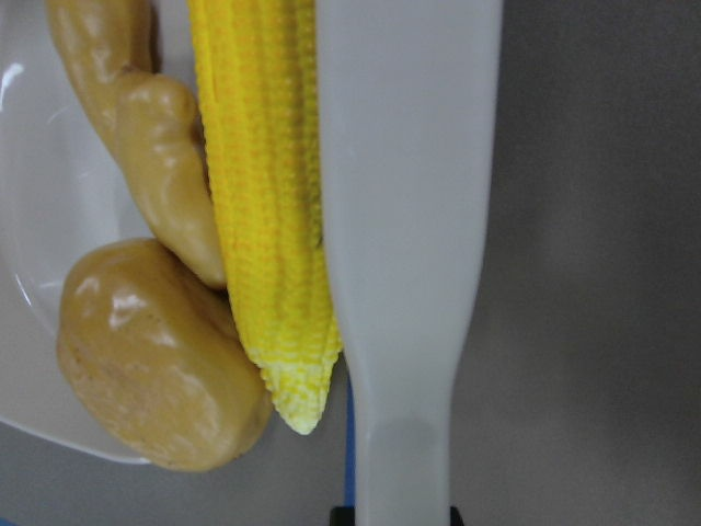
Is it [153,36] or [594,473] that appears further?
[153,36]

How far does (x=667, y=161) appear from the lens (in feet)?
0.470

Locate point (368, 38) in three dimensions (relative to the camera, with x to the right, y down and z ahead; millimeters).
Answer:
(3, -38, 86)

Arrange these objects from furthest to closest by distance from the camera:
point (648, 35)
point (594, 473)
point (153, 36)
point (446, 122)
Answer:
point (153, 36) → point (594, 473) → point (648, 35) → point (446, 122)

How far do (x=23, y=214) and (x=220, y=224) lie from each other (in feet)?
0.527

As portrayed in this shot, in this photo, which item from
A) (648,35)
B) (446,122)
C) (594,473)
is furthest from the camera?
(594,473)

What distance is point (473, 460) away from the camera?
187 millimetres

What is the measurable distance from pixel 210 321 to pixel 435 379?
0.091 metres

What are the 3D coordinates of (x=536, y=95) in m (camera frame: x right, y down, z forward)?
(0.056, -0.050, 0.153)

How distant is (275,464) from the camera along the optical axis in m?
0.224

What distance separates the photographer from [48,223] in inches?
9.84

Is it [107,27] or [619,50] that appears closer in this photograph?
[619,50]

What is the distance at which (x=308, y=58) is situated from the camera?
0.132 meters

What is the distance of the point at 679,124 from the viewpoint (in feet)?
0.460

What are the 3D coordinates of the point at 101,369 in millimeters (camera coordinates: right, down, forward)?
(-85, 37, 171)

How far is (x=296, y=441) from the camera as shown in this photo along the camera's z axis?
0.712ft

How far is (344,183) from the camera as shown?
3.77 inches

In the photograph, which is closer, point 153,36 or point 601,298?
point 601,298

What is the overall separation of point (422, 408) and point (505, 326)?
0.073m

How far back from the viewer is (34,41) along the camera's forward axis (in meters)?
0.230

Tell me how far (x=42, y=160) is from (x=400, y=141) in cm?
21.9

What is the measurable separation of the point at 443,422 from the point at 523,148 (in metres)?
0.091

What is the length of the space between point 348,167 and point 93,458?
262 millimetres
